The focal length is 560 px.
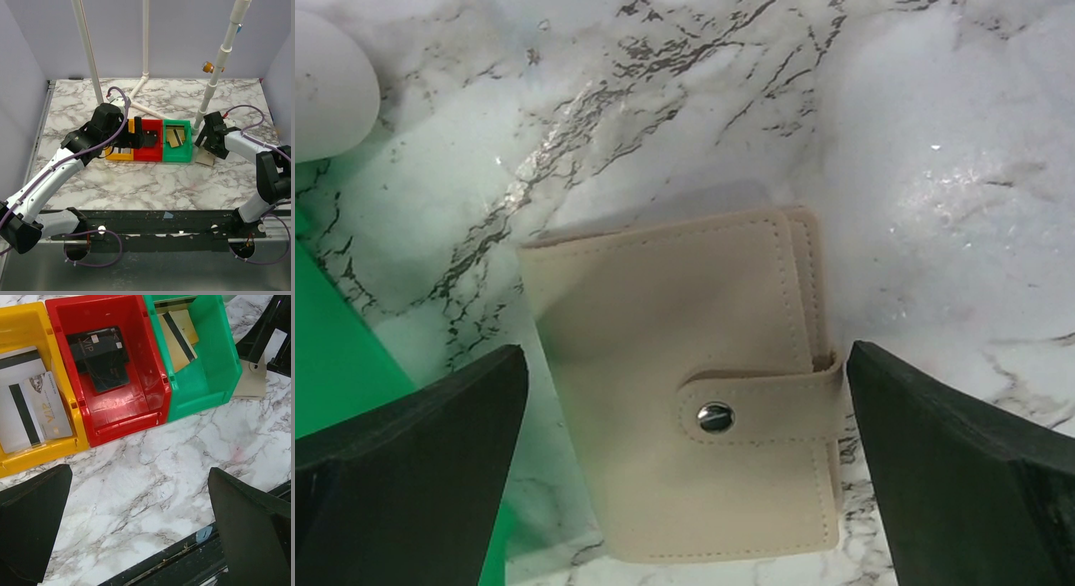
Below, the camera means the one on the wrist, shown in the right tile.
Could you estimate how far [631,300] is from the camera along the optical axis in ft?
0.47

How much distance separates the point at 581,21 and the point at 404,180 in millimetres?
68

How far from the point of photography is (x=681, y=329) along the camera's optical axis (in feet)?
0.47

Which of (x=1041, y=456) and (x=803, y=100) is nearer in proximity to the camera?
(x=1041, y=456)

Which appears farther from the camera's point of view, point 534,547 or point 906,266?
point 534,547

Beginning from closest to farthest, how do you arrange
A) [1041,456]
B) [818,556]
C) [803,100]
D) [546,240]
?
[1041,456], [803,100], [546,240], [818,556]

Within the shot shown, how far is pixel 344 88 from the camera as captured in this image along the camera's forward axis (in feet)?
0.43

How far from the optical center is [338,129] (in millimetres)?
132

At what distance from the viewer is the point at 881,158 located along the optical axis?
0.456 ft

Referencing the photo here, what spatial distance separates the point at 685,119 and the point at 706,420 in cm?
7.9

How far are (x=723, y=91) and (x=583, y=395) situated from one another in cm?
8.8

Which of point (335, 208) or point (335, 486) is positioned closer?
point (335, 486)

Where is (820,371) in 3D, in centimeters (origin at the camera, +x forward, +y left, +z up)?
(14.4, -3.5, -2.1)

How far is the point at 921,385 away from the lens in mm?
106

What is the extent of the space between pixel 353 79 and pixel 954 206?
150mm

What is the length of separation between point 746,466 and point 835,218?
0.07m

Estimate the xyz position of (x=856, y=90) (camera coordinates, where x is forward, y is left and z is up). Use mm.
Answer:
(134, -42, 49)

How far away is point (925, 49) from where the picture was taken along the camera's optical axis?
0.13 meters

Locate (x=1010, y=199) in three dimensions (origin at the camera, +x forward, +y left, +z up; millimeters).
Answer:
(138, -83, 24)

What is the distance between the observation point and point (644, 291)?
0.465 ft

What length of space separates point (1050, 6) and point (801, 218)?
0.240 ft

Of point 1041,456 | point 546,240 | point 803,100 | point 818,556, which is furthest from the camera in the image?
point 818,556

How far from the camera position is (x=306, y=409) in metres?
0.14
